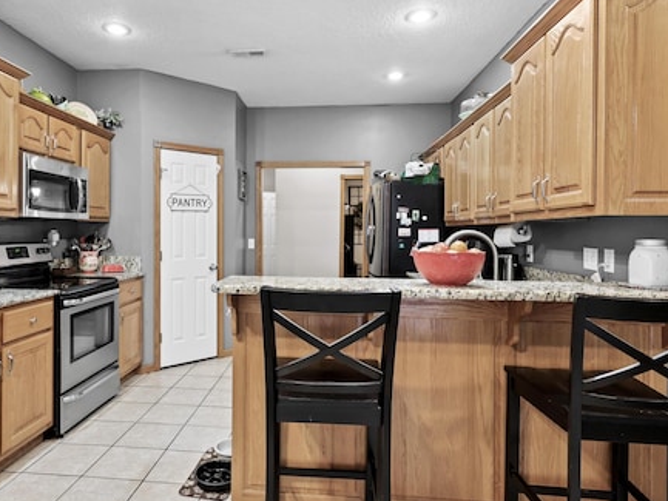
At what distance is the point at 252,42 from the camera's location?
373 centimetres

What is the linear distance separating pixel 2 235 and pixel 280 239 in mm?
4534

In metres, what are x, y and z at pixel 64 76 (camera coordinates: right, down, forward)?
(-2.31, -1.49, 4.02)

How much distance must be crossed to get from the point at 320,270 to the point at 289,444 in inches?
213

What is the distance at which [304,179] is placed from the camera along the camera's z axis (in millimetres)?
7476

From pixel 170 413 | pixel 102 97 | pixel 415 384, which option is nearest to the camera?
pixel 415 384

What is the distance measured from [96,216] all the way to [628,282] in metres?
3.65

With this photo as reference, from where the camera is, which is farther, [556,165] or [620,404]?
[556,165]

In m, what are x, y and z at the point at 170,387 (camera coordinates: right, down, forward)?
(-1.31, 1.10, 3.95)

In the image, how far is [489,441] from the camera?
2166mm

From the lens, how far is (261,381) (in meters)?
2.12

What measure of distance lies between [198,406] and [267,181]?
3381 millimetres

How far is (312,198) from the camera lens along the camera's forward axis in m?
7.50

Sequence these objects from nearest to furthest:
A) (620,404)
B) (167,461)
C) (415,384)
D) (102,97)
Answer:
(620,404) < (415,384) < (167,461) < (102,97)

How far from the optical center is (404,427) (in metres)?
2.16

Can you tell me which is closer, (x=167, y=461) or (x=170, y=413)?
(x=167, y=461)

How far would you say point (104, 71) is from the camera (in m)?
4.24

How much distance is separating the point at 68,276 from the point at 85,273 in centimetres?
14

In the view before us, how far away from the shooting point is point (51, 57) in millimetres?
3807

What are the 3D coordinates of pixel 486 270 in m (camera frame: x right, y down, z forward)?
(1.18, 0.15, 4.16)

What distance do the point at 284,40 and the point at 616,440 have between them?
3208 mm

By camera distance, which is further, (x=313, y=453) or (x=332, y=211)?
(x=332, y=211)

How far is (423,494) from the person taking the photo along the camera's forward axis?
2181mm
